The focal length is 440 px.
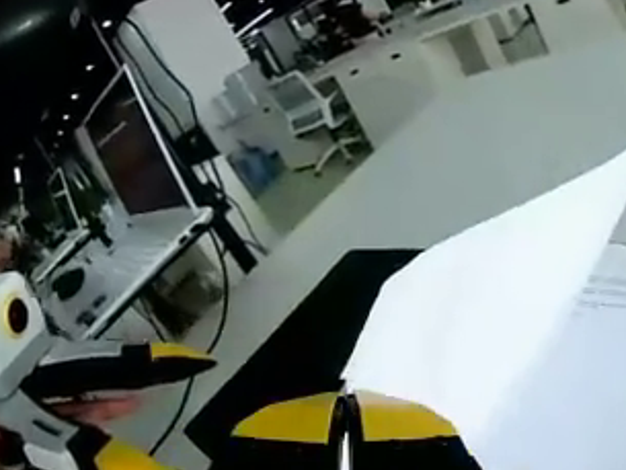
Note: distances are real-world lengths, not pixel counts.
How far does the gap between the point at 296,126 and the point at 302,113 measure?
14.3cm

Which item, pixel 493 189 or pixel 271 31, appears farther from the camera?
pixel 271 31

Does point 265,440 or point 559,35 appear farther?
point 559,35

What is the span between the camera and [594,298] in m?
0.27

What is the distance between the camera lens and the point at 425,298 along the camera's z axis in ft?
0.48

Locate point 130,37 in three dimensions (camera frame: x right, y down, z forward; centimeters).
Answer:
(-206.4, -214.8, 416.0)

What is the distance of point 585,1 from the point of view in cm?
162.3

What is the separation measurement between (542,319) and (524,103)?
27.18 inches

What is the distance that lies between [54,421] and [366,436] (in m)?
0.21

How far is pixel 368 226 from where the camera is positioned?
61.8cm

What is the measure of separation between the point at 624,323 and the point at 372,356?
0.720 feet

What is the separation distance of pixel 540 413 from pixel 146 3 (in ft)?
16.61

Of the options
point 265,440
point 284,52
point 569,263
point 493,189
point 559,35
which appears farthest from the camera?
point 284,52

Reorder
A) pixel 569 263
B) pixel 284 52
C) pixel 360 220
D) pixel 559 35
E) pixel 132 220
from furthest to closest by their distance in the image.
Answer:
pixel 284 52
pixel 559 35
pixel 132 220
pixel 360 220
pixel 569 263

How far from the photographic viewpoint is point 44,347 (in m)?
0.26

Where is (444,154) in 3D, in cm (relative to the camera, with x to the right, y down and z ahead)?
(21.8, -13.2, 68.9)

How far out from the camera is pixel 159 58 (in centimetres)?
409.1

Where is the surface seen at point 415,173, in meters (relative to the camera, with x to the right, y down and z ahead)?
(0.167, -0.100, 0.690)

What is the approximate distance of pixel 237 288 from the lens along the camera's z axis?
0.68 metres

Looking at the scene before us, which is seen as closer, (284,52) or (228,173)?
(228,173)

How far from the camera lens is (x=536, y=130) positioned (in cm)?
57.8

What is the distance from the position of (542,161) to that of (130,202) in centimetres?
71.7

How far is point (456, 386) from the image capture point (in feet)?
0.44
